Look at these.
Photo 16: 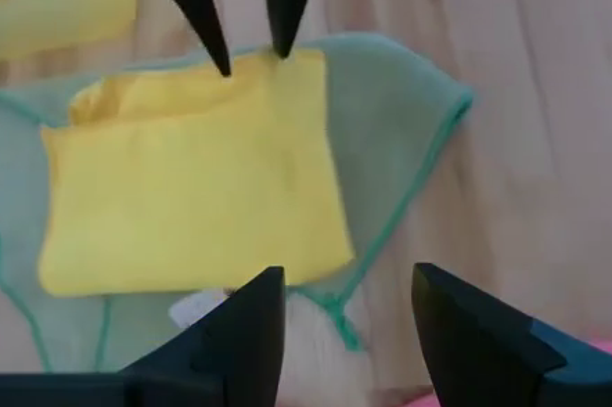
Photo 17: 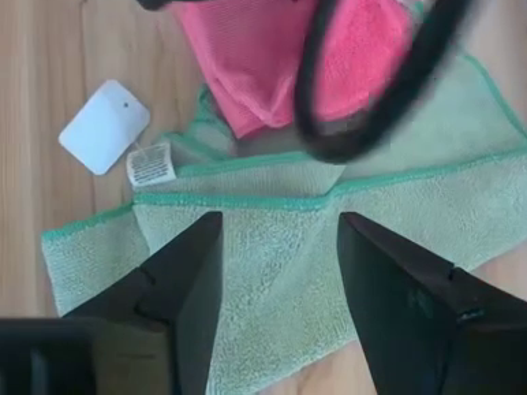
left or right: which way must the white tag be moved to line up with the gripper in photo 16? right
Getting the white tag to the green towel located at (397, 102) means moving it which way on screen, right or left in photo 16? right
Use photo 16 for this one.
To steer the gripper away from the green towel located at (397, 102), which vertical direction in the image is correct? down
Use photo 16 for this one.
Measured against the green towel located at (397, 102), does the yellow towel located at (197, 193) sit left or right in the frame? left
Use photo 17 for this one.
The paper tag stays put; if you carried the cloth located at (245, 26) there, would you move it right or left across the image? left
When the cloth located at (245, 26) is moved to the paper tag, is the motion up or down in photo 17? down
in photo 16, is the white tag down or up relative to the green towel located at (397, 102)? down
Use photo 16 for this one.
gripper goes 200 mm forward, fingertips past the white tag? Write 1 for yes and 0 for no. 1
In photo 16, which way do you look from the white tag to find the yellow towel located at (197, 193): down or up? up
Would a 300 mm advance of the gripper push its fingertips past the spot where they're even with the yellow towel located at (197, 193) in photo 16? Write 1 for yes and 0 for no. 1
